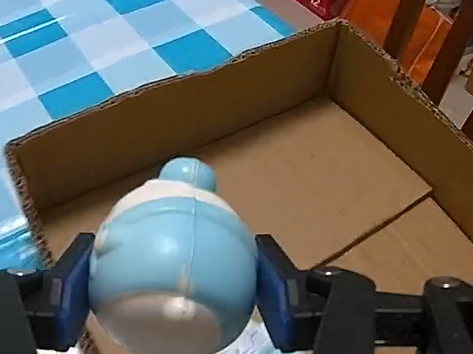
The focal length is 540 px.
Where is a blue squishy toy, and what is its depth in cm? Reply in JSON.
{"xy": [171, 264], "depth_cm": 11.8}
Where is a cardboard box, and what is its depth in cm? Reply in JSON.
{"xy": [328, 152], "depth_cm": 37.9}
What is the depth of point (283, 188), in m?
0.36
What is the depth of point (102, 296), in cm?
12.1
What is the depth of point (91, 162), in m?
0.34
